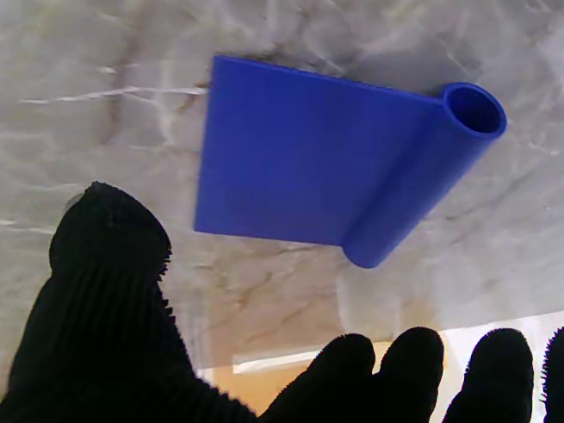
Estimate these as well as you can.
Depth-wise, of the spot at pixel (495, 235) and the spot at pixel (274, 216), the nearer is the spot at pixel (274, 216).
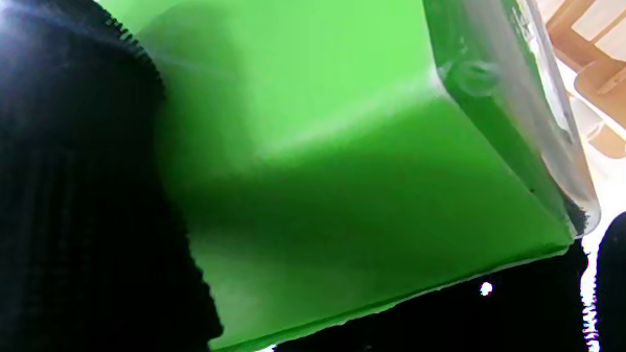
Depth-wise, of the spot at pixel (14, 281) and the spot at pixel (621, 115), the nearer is the spot at pixel (14, 281).
